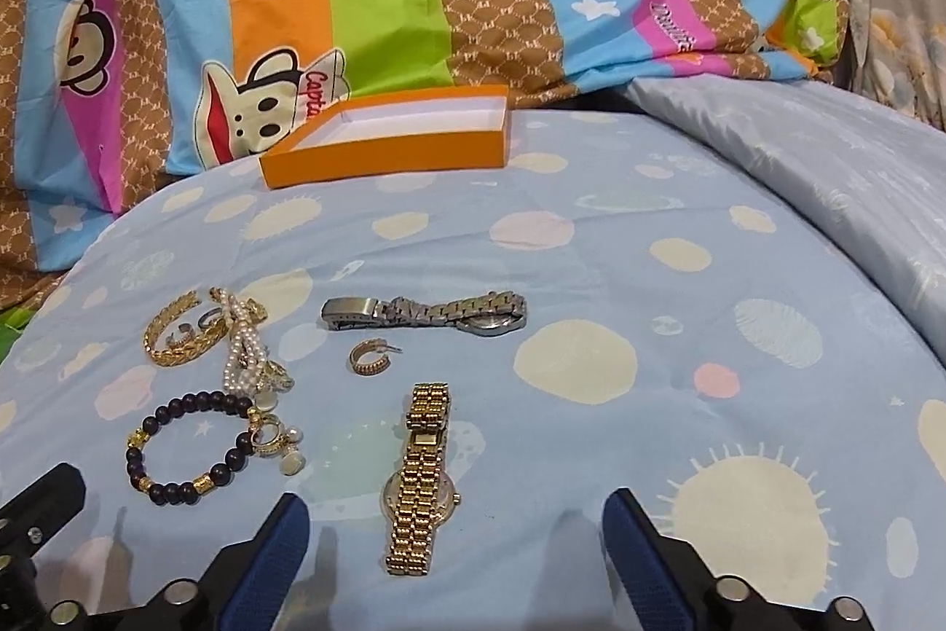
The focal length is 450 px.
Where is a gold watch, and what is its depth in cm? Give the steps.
Location: (419, 496)
Edge pixels: (386, 481), (448, 477)
Span in pixels = sqrt((448 - 386)^2 + (481 - 477)^2) = 62 px
Physical span: about 2.0 cm
Depth = focal length * physical span / span in pixels = 450 * 2.0 / 62 = 14.5 cm
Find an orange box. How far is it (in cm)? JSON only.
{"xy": [452, 144], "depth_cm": 30.9}
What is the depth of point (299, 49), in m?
0.427
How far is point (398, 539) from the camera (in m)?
0.129
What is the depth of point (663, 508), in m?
0.127
